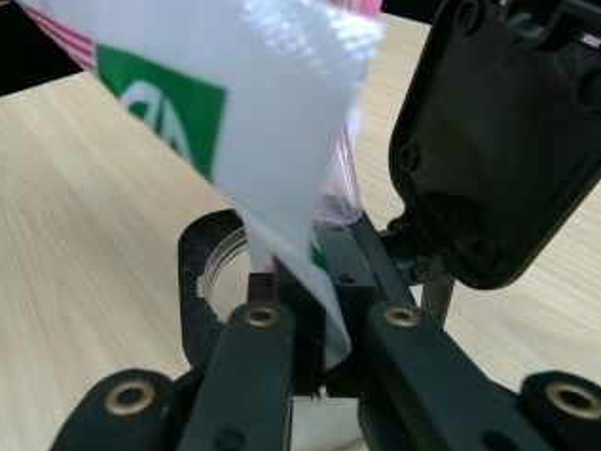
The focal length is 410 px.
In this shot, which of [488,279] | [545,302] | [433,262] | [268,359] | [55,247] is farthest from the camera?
[55,247]

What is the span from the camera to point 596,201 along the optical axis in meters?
0.294

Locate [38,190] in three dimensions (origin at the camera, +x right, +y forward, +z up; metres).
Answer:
(-0.205, 0.308, 0.027)

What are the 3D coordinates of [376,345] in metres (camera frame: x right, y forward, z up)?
(0.013, 0.070, -0.020)

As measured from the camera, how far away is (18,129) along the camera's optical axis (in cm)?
37.5

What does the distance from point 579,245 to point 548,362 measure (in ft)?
0.308

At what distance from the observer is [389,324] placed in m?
0.072

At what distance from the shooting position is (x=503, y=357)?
0.684ft

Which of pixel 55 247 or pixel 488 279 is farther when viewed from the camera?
pixel 55 247

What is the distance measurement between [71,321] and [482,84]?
22.6 centimetres

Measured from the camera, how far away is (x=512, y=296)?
236 millimetres

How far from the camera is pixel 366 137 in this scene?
14.01 inches

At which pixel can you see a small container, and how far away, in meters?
(198, 273), 0.142 meters

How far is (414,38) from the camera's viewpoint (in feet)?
1.707

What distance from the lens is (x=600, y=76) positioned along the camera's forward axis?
87 millimetres

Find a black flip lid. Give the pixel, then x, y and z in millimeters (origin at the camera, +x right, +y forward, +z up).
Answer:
[526, 131], at (55, 105, 23)

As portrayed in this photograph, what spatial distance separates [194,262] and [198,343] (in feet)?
0.166

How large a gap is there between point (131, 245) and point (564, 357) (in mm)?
251

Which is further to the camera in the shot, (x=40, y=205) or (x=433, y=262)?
(x=40, y=205)
